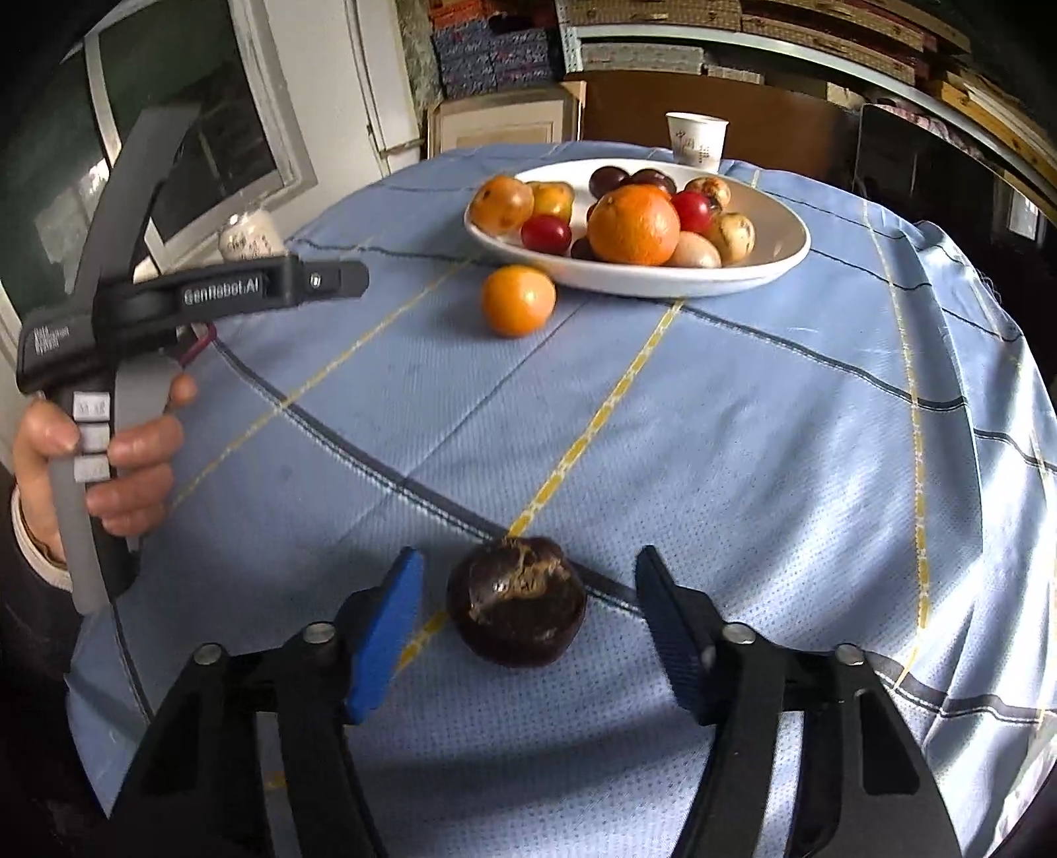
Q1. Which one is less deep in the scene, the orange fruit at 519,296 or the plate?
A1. the orange fruit

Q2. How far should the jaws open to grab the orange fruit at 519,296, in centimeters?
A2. 3.8 cm

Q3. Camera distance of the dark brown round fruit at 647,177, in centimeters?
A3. 26.7 cm

